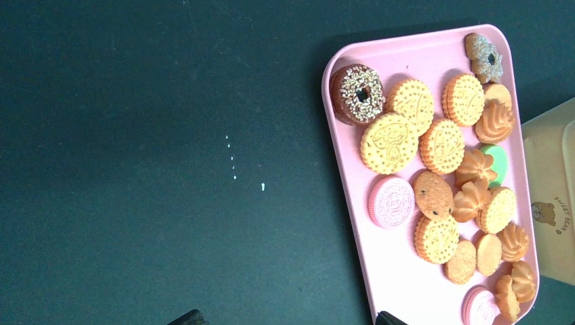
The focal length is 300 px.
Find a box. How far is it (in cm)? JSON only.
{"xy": [550, 130], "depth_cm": 29.0}
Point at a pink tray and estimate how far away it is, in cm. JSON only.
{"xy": [412, 291], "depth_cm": 26.2}
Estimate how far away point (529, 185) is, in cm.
31.6
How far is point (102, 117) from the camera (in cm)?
16.4
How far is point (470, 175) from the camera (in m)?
0.27
